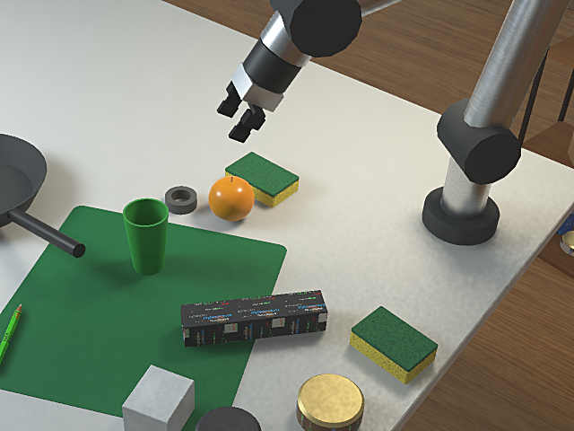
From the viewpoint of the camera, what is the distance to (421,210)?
1447 millimetres

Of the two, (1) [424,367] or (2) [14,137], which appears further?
(2) [14,137]

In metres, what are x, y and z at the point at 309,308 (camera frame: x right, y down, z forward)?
(0.032, 0.128, 1.197)

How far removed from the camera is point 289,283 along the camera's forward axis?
129.3 cm

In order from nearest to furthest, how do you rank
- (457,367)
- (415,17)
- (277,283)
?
(277,283) → (457,367) → (415,17)

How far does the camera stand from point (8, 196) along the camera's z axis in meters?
1.41

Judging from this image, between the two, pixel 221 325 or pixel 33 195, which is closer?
pixel 221 325

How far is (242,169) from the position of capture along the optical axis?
57.43 inches

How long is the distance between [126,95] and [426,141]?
581mm

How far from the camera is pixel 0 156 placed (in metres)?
1.47

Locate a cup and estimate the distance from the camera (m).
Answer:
(146, 237), 1.230 m

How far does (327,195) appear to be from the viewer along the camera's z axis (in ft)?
4.81

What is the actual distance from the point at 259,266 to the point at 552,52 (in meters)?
1.22

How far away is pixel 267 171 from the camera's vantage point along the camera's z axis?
1.46 m

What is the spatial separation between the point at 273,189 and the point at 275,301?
27.1 cm

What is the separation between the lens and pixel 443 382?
2105 millimetres

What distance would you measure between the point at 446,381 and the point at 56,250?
1.14 metres

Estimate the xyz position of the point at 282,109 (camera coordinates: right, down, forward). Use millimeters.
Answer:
(-8, -205, 1667)
